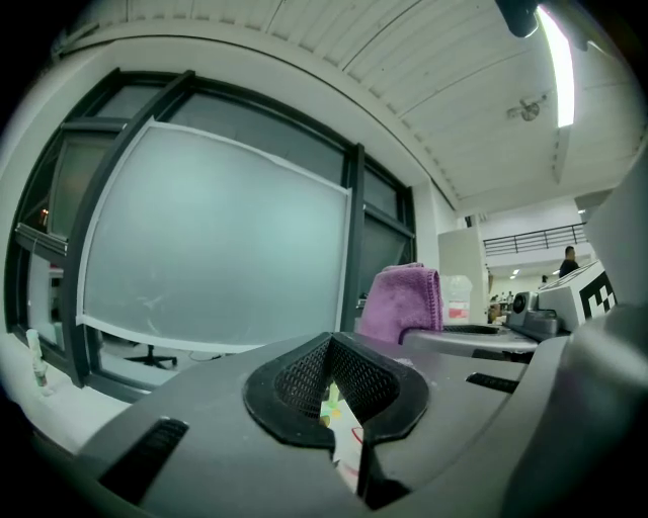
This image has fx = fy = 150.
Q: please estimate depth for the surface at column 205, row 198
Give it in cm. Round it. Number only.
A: 68
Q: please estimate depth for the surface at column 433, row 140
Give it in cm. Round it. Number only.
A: 130
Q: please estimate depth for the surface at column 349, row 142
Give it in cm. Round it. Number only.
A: 131
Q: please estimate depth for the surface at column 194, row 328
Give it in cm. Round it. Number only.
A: 59
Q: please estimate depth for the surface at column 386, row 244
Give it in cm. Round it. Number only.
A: 142
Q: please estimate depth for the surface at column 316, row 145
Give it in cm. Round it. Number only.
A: 122
